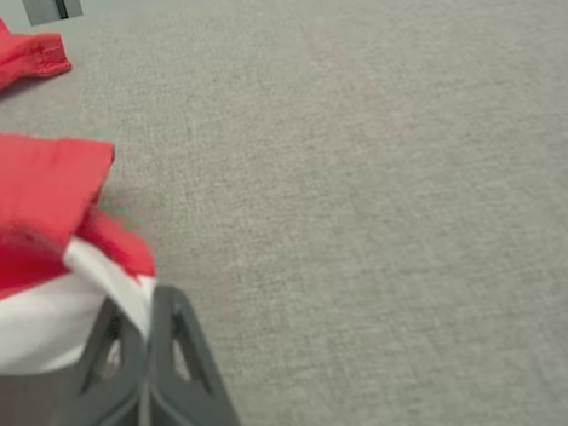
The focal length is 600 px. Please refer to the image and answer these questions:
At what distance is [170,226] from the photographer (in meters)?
0.201

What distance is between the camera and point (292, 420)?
0.484 ft

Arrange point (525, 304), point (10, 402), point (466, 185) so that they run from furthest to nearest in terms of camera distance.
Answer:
point (466, 185) → point (525, 304) → point (10, 402)

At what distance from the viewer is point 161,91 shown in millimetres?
276

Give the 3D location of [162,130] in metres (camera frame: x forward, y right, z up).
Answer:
(0.248, -0.051, 0.035)

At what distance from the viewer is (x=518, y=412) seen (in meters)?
0.150

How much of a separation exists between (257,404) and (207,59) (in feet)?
0.647

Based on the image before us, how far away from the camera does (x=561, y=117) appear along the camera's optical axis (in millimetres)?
242

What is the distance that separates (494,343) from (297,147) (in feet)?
0.336

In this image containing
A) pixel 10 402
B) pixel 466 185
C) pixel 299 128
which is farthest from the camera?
pixel 299 128

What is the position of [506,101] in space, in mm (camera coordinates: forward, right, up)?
(251, 82, 42)

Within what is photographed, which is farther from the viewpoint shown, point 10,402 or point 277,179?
point 277,179

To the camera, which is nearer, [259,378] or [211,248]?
[259,378]

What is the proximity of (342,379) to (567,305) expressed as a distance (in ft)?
0.211

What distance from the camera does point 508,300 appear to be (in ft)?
0.578

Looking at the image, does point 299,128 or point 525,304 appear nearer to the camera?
point 525,304

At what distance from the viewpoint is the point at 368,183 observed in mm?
216

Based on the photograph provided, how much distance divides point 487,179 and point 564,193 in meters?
0.023

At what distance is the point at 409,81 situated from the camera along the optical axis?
10.55 inches

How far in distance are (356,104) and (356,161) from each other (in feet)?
0.125

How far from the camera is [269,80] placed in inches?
10.89

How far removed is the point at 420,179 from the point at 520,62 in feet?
0.301

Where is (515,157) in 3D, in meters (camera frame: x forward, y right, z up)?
(0.224, 0.077, 0.018)
